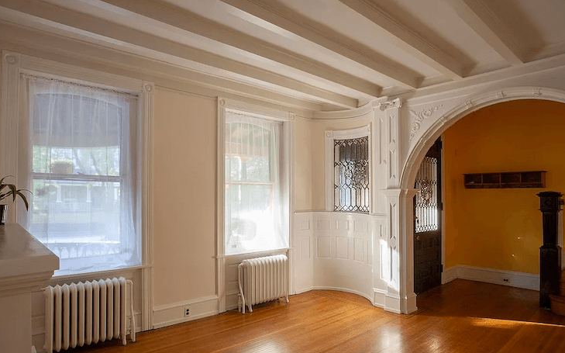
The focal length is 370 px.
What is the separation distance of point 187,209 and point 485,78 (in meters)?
3.96

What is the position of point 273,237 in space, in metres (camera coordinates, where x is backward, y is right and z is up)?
(-5.72, -0.13, -0.94)

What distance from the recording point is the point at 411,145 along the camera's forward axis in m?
5.04

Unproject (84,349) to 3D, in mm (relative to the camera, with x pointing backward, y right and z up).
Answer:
(-3703, -2008, -1757)

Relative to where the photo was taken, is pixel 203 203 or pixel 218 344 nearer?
pixel 218 344

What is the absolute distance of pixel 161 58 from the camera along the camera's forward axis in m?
3.94

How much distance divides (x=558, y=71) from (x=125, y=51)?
4591mm

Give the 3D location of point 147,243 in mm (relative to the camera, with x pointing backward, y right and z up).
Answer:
(-4209, -1552, -767)

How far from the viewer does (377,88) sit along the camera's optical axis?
5.42 m

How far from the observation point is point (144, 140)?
4.22 metres

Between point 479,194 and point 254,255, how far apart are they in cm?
451

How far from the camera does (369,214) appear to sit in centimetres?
569

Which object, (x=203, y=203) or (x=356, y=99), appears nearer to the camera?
(x=203, y=203)

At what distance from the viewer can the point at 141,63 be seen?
4117 mm

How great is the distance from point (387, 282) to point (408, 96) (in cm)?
262

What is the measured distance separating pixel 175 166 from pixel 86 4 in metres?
2.01

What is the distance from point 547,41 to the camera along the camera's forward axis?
12.7 feet

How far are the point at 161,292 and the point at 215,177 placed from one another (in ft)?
5.15

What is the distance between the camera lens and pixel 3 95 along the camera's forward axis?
3.41 meters

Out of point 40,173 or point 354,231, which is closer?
point 40,173

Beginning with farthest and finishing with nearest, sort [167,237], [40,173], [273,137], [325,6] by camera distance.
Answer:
[273,137]
[167,237]
[40,173]
[325,6]

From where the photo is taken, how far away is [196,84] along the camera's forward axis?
471cm

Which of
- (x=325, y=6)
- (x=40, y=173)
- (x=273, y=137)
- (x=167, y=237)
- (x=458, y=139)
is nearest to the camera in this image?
(x=325, y=6)
